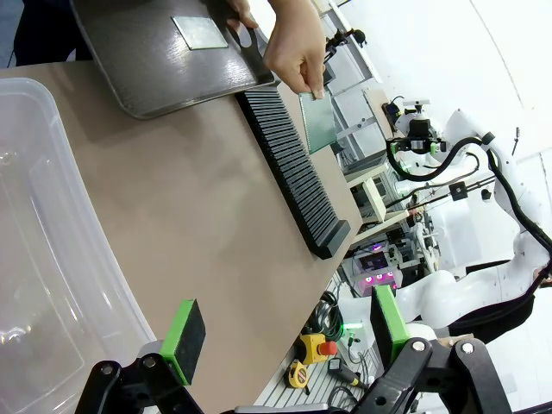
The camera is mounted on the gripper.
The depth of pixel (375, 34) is 2.60 meters.
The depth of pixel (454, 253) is 2.89 meters.
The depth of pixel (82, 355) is 0.27 meters.
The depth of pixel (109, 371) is 0.09 meters.
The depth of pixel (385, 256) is 2.44 meters.
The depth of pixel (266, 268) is 0.58 meters.
